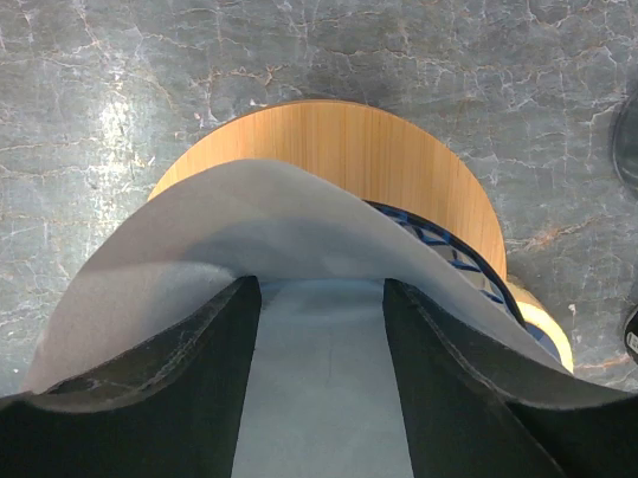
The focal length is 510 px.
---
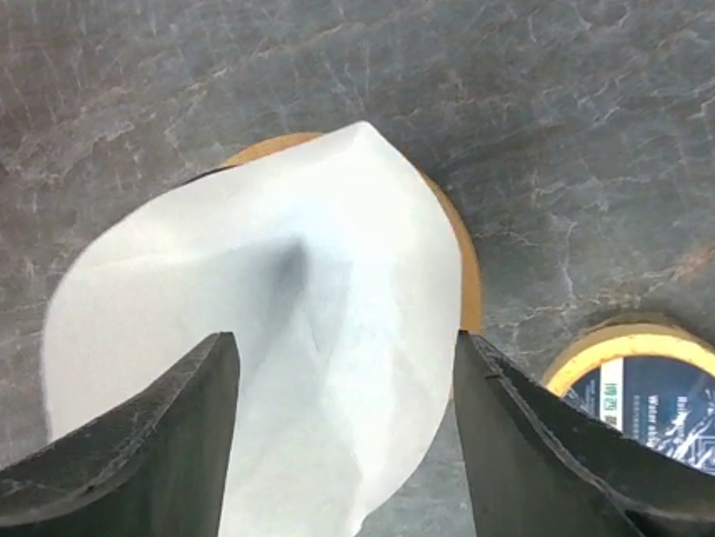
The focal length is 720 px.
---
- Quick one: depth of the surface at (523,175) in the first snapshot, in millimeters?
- around 300 millimeters
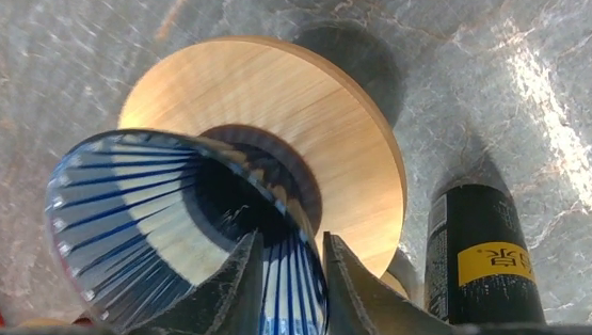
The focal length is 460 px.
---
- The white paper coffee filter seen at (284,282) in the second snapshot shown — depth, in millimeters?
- around 176 millimeters
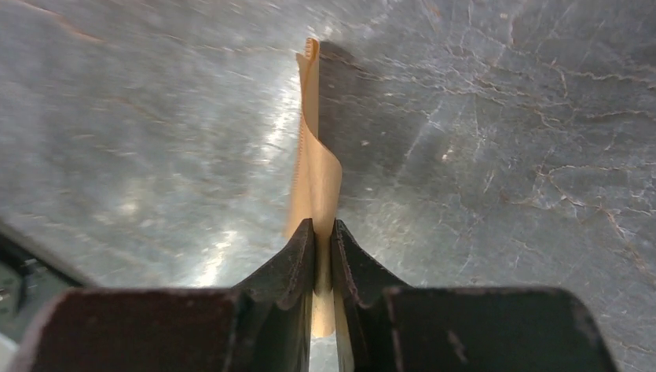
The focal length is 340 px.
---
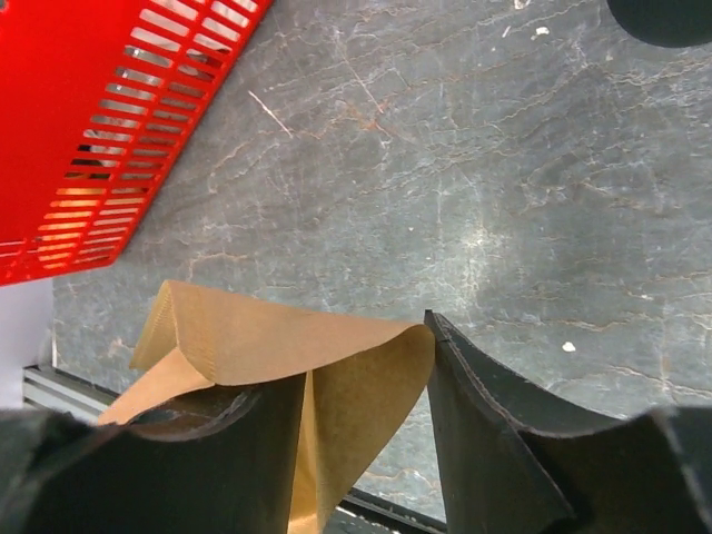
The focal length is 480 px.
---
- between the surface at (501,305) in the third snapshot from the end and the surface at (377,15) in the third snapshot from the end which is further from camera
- the surface at (377,15) in the third snapshot from the end
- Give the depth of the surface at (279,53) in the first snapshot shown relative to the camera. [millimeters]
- around 270 millimeters
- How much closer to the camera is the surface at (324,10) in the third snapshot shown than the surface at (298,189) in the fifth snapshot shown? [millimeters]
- 132 millimeters
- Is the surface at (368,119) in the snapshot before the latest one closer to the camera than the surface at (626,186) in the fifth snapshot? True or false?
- true
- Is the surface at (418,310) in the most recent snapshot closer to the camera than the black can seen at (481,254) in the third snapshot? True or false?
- false
